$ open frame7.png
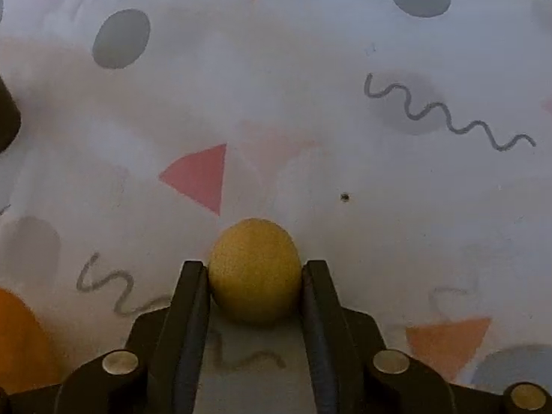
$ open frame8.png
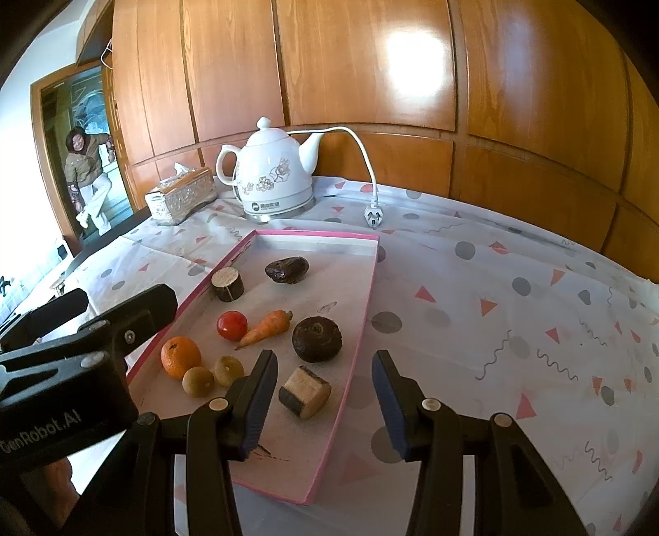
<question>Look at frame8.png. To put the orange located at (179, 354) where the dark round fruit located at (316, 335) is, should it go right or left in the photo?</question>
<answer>Right</answer>
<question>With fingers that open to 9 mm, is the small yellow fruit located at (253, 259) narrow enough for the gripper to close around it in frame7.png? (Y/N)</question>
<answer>N</answer>
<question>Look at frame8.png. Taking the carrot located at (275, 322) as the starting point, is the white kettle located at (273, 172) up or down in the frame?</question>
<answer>Up</answer>
